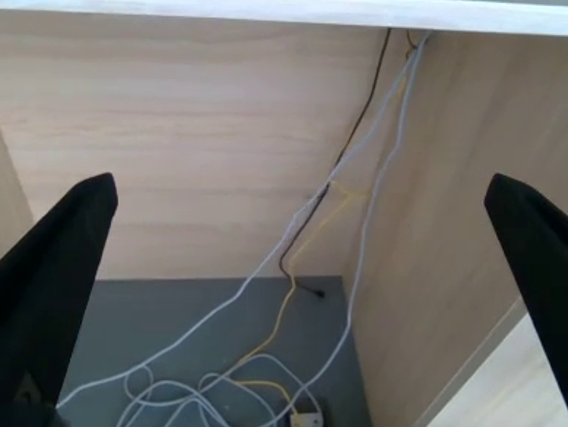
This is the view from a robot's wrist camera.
[request] please estimate depth for the point at (216, 379)
In centimeters, please. Reply in plain English.
[reply] About 112.1 cm.
[request] If I'm looking through this camera, how far away is the point at (311, 81)? In centimeters, please. Reply in plain English.
[reply] The depth is 88.7 cm.
[request] For this image, determine the depth of the point at (192, 122). In centimeters, please. Reply in plain English.
[reply] Its depth is about 92.6 cm.
[request] Let me know the depth of the point at (219, 129). In centimeters, please. Reply in plain English.
[reply] Close to 94.4 cm.
[request] The point at (561, 281) — depth? In centimeters, please. Reply in plain English.
[reply] It's about 10.0 cm away.
[request] What's the z-distance of the point at (405, 104) from the camera? In centimeters, please. Reply in plain English.
[reply] Close to 89.6 cm.
[request] Give me the range from the camera to the point at (427, 391). In centimeters, please. Reply in plain English.
[reply] Looks like 84.4 cm.
